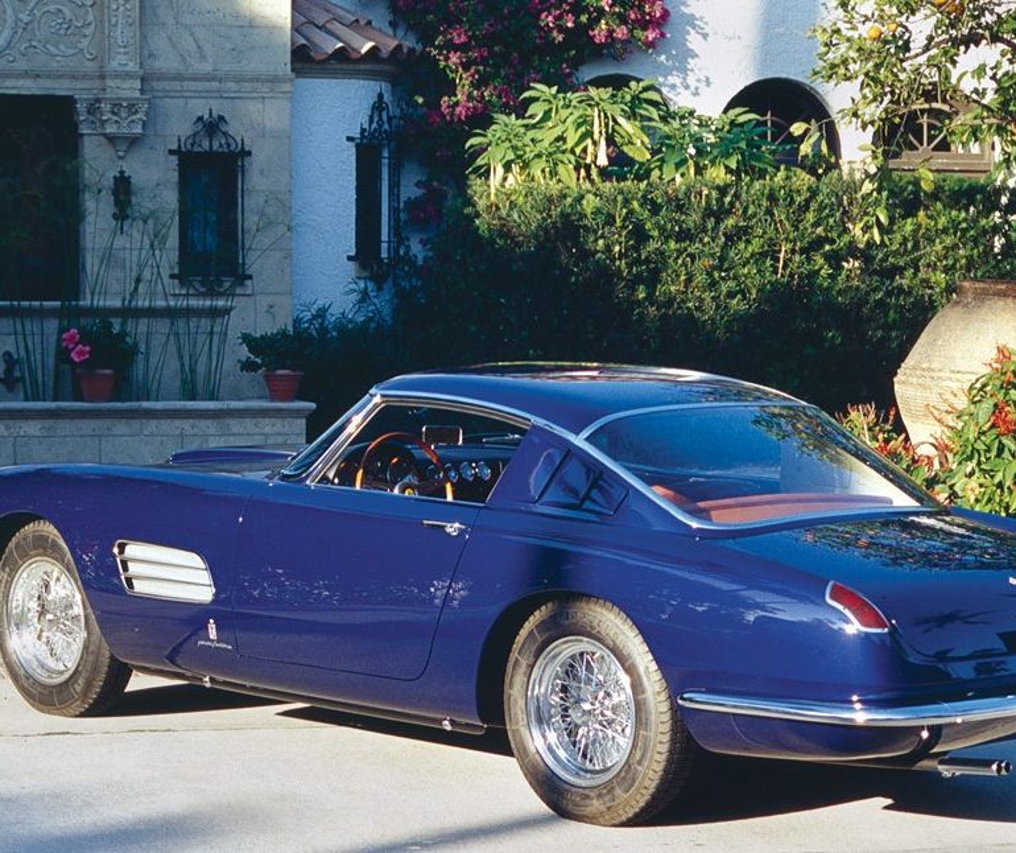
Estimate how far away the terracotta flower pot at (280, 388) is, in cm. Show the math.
Endpoints: (263, 378), (302, 378)
Physical span: about 30.8 cm
Span in the image = 302 - 263 = 39 px
Focal length: about 2040 px
Distance from the camera = focal length * physical span / span in the image = 2040 * 30.8 / 39 = 1611.1 cm
